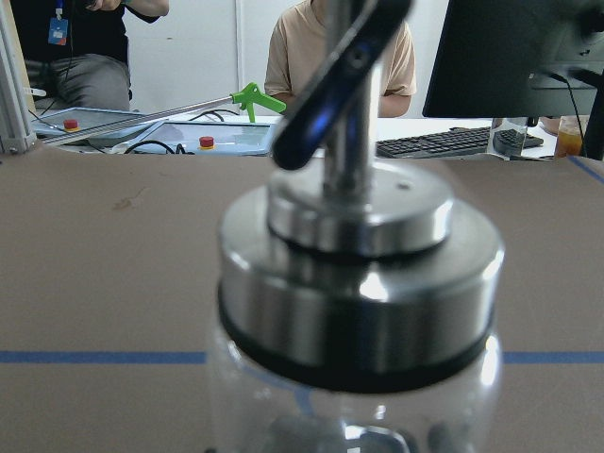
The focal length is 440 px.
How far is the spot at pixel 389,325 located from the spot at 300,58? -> 64.3 in
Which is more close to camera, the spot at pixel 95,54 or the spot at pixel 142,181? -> the spot at pixel 142,181
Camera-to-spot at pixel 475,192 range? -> 21.0 in
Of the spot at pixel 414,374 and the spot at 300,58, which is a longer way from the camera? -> the spot at 300,58
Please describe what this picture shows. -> A clear object with a silver top stands close to the camera on a brown surface marked with blue lines, while two people, a monitor, a keyboard and trays are visible in the background.
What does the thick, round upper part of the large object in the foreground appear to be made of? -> It appears to be made of shiny, silver-coloured metal.
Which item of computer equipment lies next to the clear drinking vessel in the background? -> The black keyboard
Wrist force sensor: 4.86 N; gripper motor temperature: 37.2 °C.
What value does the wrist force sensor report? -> The wrist force sensor reports 4.86 N.
